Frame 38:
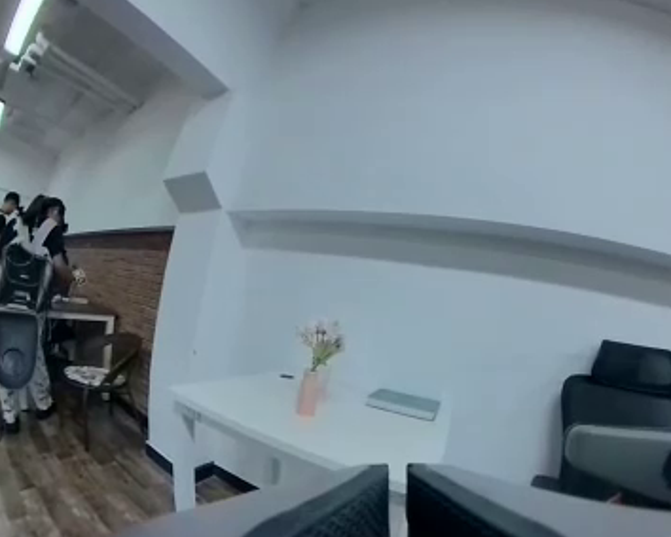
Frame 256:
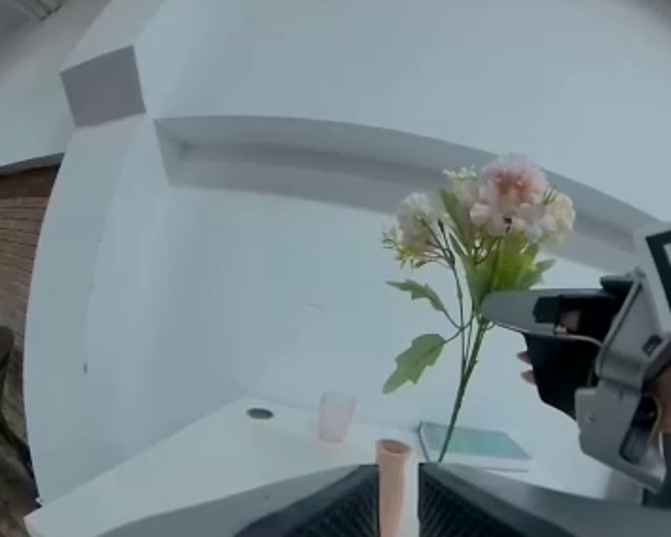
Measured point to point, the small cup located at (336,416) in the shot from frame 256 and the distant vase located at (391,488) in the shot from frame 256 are 0.29 m apart.
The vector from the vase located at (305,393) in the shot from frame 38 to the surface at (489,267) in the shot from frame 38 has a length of 0.82 m.
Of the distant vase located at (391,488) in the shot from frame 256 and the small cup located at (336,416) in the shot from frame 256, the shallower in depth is the distant vase.
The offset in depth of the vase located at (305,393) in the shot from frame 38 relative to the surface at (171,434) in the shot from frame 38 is -0.58 m.
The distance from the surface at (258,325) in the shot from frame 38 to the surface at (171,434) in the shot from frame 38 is 0.79 m.
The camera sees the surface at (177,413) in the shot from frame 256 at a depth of 0.80 m.
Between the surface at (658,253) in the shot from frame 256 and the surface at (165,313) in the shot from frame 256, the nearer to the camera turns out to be the surface at (658,253) in the shot from frame 256.
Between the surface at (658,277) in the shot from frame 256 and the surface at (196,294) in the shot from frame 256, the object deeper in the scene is the surface at (196,294) in the shot from frame 256.
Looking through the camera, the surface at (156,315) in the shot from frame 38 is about 1.90 m away.
